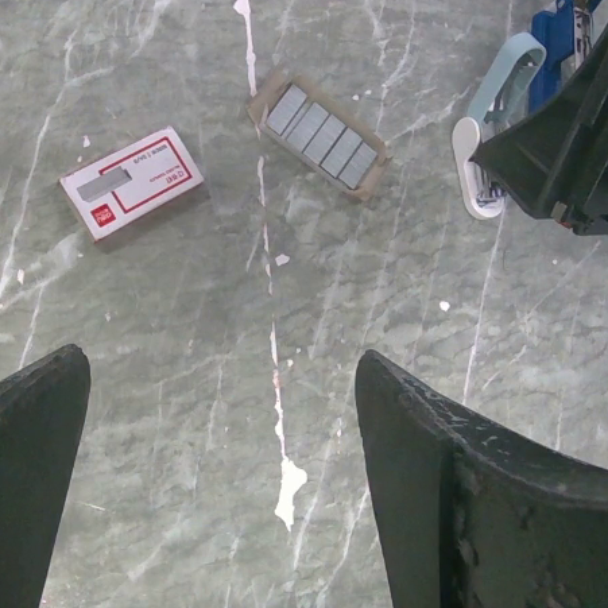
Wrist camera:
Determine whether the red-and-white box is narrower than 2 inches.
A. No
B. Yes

B

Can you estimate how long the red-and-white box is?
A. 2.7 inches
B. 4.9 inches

A

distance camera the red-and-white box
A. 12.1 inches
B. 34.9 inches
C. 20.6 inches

A

